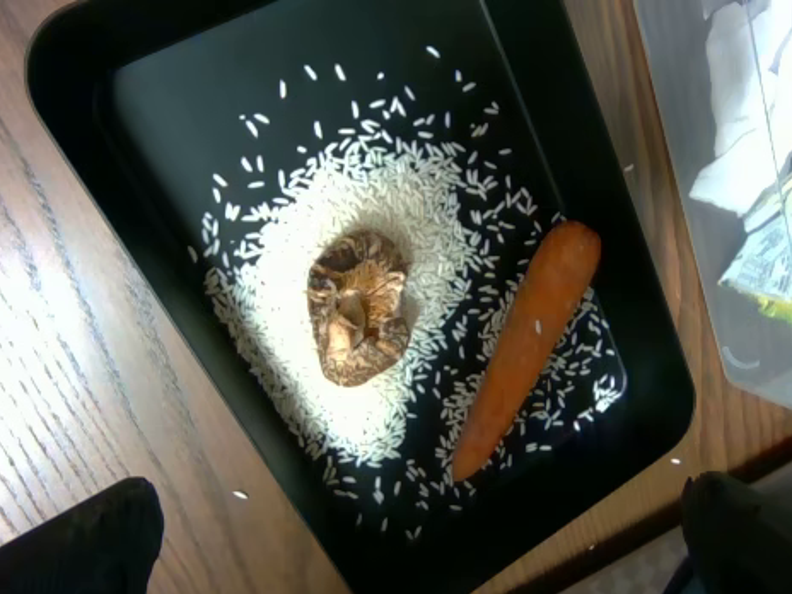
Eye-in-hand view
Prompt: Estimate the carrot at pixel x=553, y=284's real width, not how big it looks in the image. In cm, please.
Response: About 2.4 centimeters, judging by the image.

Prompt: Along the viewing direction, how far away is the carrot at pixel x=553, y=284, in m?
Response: 0.252 meters from the camera.

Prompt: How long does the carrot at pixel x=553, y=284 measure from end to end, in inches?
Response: It's about 5.3 inches long.

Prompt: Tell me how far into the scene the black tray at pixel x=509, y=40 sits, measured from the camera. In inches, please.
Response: 9.7 inches, roughly.

